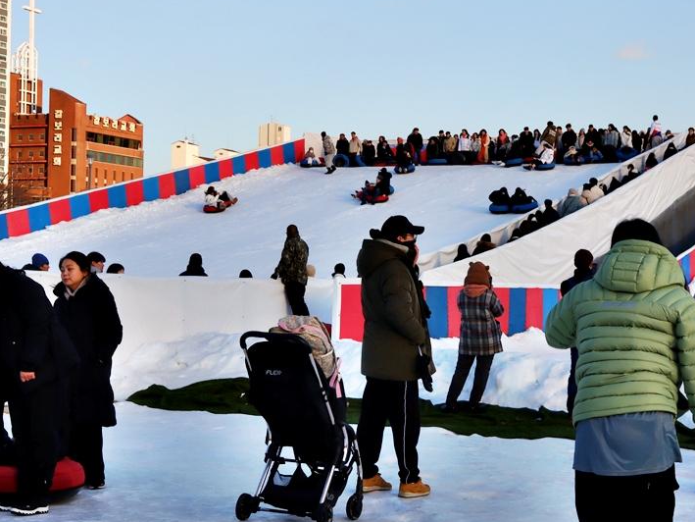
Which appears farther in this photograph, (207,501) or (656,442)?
(207,501)

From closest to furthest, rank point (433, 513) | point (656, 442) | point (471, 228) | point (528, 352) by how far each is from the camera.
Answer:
point (656, 442)
point (433, 513)
point (528, 352)
point (471, 228)

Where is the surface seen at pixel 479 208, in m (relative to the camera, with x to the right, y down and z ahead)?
(3.11, -1.23, 28.75)

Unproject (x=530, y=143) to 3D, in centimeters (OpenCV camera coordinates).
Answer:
(516, -330, 3436)

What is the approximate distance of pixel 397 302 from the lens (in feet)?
25.4

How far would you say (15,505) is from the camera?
745 cm

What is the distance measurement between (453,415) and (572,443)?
70.2 inches

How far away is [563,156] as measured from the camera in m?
34.2

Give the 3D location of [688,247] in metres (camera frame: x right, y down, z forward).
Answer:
(8.30, -0.32, 29.53)

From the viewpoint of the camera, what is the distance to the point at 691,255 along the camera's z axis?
86.2ft

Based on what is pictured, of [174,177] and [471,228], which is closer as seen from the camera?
[471,228]

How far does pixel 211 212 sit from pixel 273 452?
23354 millimetres

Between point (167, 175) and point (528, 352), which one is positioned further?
point (167, 175)

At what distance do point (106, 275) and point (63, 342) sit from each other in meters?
8.33

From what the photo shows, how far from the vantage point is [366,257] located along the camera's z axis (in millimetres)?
7923

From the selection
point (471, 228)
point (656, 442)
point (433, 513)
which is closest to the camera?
point (656, 442)

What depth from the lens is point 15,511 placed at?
7.39 meters

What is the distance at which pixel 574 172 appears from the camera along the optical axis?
32.4 metres

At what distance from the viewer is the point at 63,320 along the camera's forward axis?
8.32m

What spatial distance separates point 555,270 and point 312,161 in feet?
44.8

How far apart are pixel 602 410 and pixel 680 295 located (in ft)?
1.77

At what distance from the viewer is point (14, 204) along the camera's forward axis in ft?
252

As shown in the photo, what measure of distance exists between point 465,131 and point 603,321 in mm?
31514
